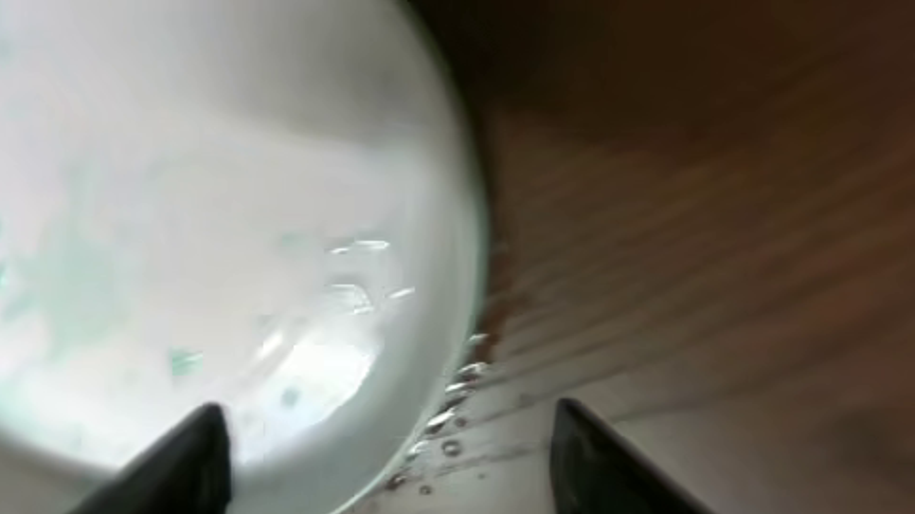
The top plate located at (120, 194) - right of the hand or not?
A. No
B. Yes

A

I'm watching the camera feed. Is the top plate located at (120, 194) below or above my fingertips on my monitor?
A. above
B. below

A

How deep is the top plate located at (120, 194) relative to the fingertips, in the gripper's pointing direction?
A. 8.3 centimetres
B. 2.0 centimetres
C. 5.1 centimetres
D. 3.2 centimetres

A

